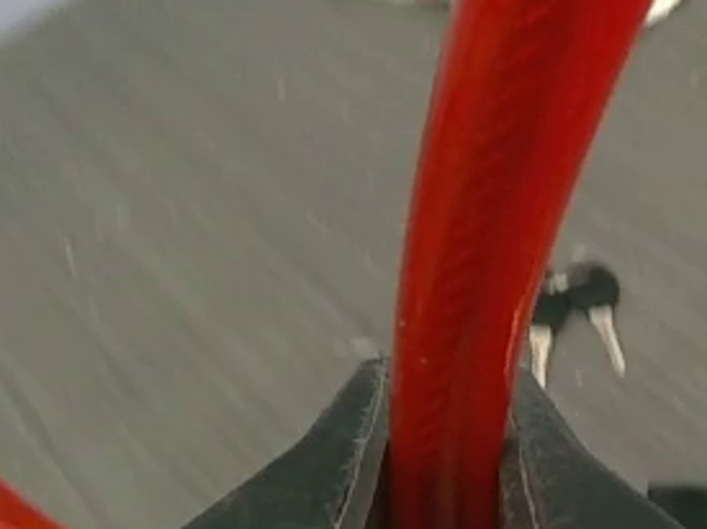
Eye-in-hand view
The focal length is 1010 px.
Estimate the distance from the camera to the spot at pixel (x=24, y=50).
Approx. 0.751 m.
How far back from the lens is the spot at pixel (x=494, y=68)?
Approx. 0.069 m.
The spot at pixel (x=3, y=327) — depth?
Approx. 0.579 m.
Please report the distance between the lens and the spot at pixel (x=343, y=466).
Approx. 0.101 m.
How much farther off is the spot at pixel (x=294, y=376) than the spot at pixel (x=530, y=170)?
Approx. 0.434 m.
